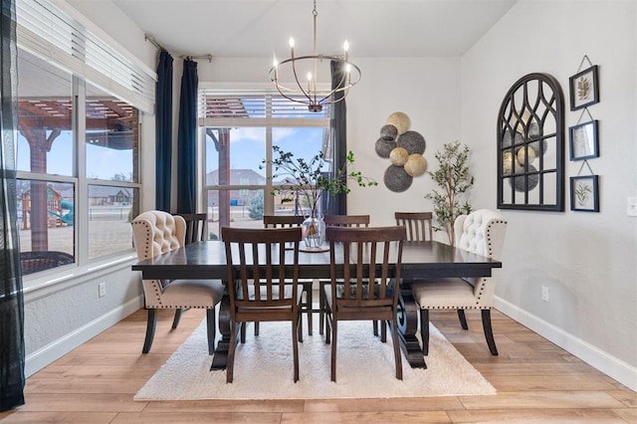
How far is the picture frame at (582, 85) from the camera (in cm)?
225.2
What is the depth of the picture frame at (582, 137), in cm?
225.6
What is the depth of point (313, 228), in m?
2.479
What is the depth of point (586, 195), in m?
2.248
